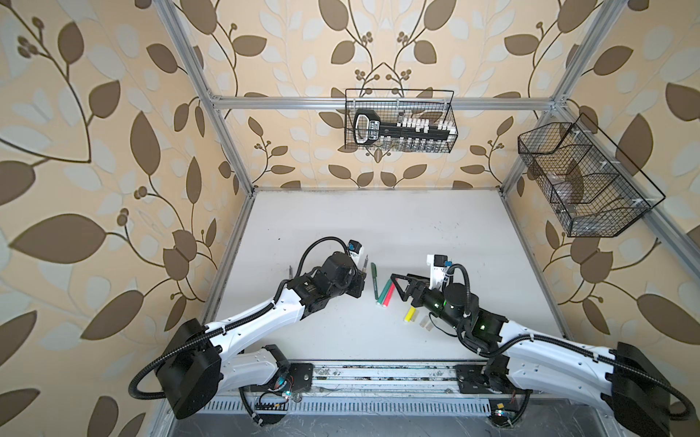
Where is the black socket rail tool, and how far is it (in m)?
(408, 133), 0.834 m
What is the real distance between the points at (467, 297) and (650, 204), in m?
0.481
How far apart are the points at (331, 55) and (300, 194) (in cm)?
58.7
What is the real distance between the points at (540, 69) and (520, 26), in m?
0.166
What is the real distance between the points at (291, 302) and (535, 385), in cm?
55.9
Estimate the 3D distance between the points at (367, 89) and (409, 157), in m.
0.345
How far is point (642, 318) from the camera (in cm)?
65.3
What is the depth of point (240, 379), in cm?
54.0
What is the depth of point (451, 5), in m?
0.736
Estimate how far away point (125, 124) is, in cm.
64.4
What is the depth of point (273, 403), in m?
0.740
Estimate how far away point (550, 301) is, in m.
0.945
